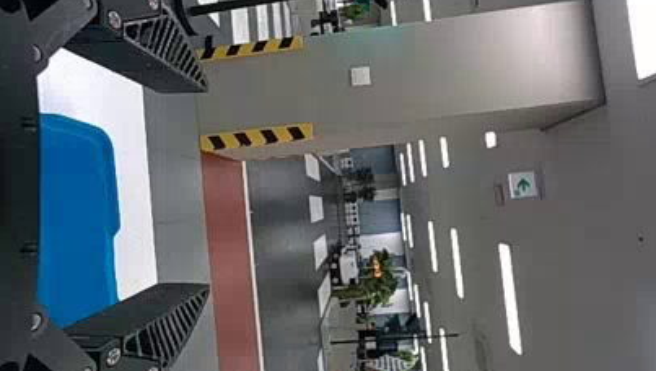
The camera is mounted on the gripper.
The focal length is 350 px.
Input: Of pixel (264, 355) and pixel (192, 20), which one is farther from the camera? Use a full sentence.
Output: Out of pixel (192, 20) and pixel (264, 355), the one further from the camera is pixel (264, 355).
Input: What distance separates pixel (274, 288) from the camera? Use a full sentence.
Output: Looking through the camera, pixel (274, 288) is about 4.06 metres away.
Input: Compared with pixel (373, 48), is pixel (275, 355) closer to the camera? (yes/no)
Output: No
